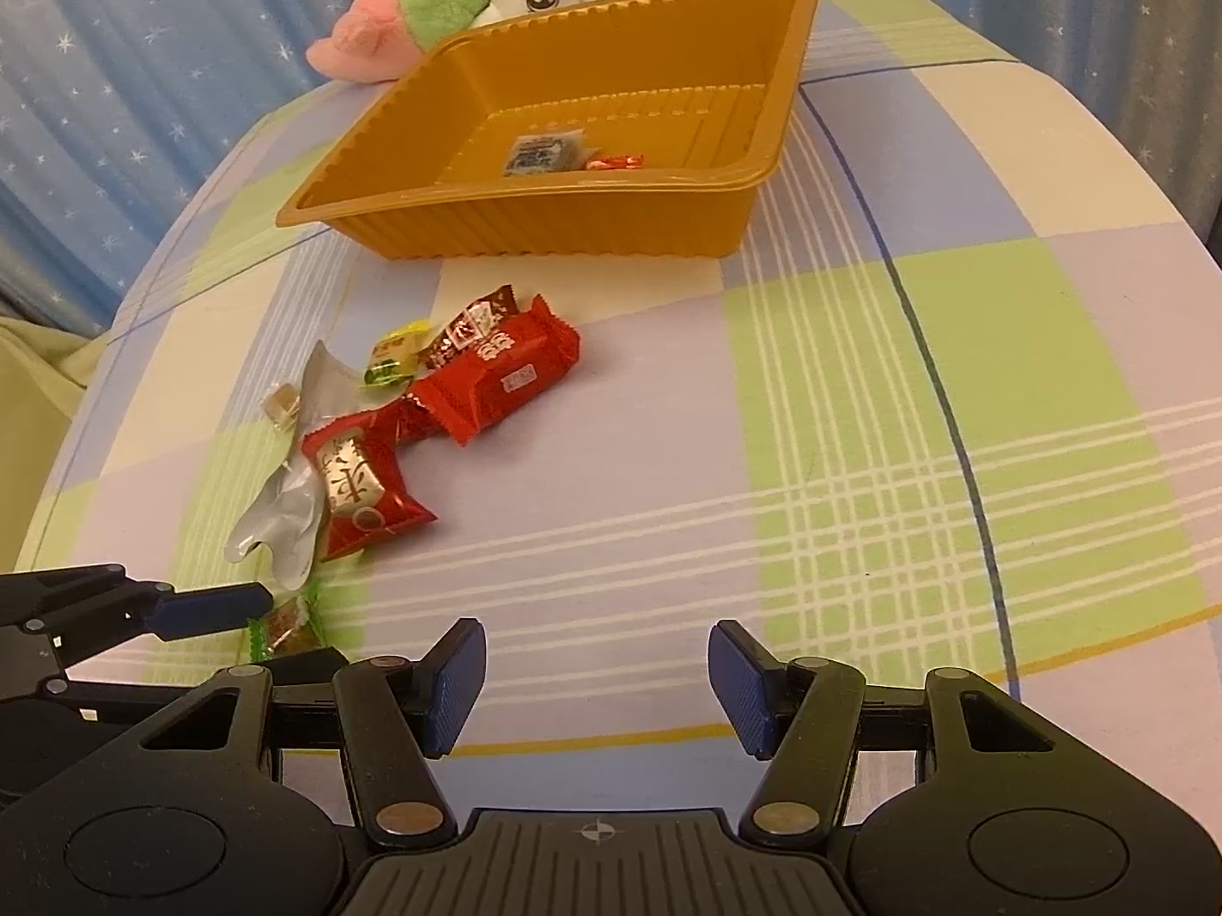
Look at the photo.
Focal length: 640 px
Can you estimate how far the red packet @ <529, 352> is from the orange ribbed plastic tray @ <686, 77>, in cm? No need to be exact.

24 cm

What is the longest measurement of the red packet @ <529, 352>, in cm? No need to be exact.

6 cm

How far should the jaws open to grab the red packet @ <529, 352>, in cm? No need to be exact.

3 cm

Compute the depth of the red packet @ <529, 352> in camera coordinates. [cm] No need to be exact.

24 cm

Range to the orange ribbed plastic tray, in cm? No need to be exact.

34 cm

